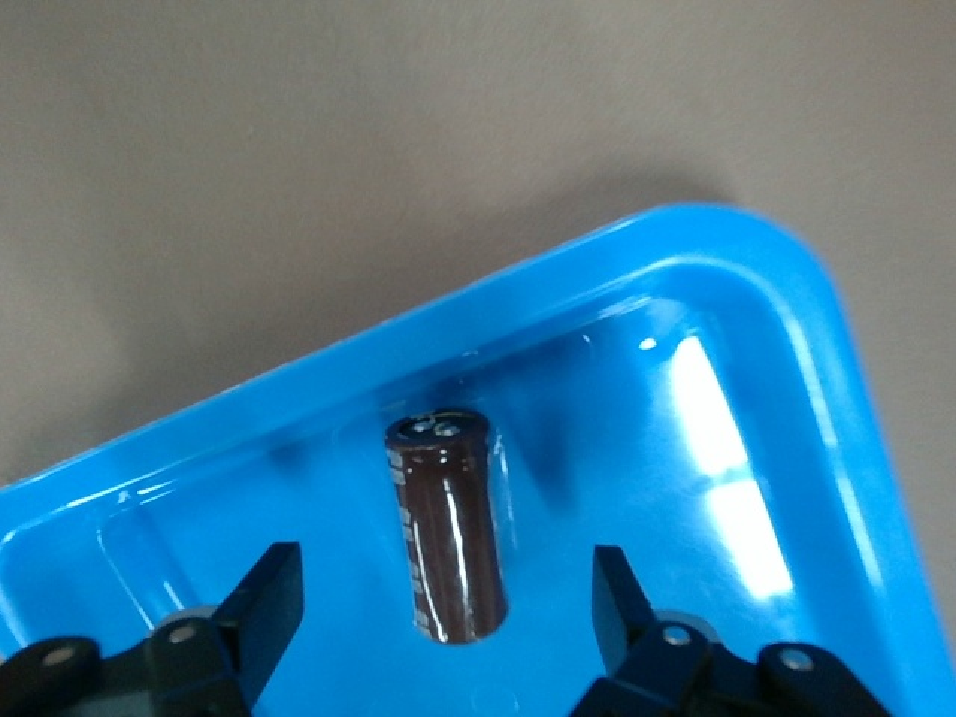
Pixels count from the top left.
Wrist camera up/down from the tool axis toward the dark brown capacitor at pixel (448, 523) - up
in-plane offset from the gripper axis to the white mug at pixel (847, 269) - no white mug in view
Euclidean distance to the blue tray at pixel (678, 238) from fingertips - 111 mm
